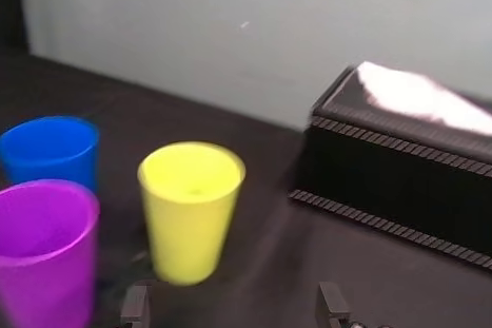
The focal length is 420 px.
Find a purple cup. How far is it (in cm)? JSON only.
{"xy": [27, 239], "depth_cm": 25.0}
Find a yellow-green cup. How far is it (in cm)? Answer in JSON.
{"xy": [192, 179], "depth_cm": 29.8}
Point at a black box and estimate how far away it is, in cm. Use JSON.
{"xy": [441, 187], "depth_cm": 30.5}
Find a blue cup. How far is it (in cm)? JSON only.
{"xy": [51, 147], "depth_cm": 31.4}
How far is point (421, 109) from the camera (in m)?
0.332
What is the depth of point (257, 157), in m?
0.444
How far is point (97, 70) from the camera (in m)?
0.966
